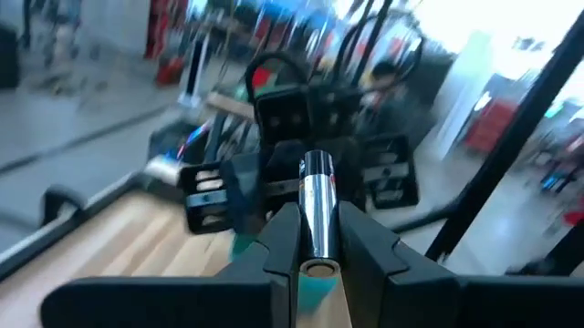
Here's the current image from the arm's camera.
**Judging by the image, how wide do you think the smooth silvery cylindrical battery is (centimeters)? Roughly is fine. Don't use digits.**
One centimetre

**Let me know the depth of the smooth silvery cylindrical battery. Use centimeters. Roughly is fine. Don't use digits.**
Ten centimetres

